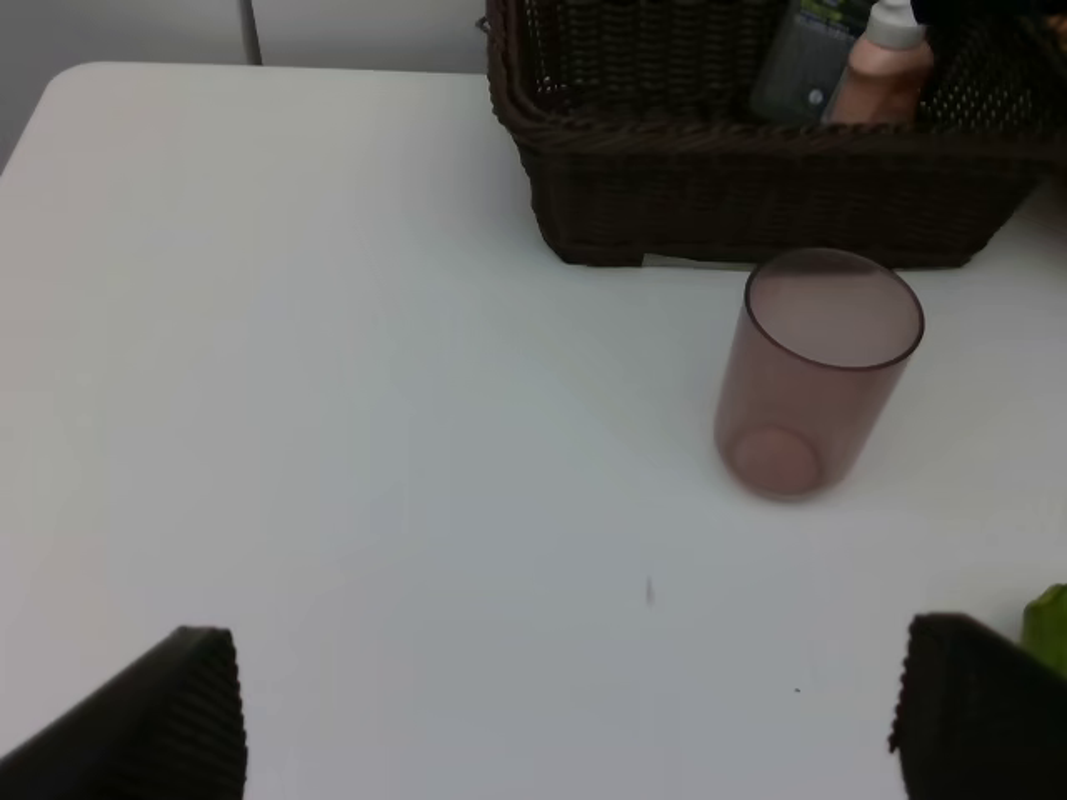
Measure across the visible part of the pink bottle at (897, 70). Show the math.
Real span ≈ 4.1 cm
Opposite edges: (850, 54), (924, 80)
Span in pixels = sqrt((924 - 850)^2 + (80 - 54)^2) = 78 px
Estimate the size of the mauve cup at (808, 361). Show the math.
Real span ≈ 10.7 cm
Opposite edges: (746, 486), (860, 257)
Span in pixels = sqrt((860 - 746)^2 + (486 - 257)^2) = 256 px
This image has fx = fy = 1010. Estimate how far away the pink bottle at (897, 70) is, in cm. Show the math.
Depth = focal length * real span / span in pixels = 1010 * 4.1 / 78 = 53.1 cm
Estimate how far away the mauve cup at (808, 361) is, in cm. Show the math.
Depth = focal length * real span / span in pixels = 1010 * 10.7 / 256 = 42.2 cm
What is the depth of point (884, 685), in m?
0.392
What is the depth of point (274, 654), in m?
0.387
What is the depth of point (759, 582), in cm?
41.9
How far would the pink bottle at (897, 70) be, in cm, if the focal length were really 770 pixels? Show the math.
Depth = focal length * real span / span in pixels = 770 * 4.1 / 78 = 40.5 cm
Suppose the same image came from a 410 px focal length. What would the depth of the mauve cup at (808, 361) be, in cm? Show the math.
Depth = focal length * real span / span in pixels = 410 * 10.7 / 256 = 17.1 cm
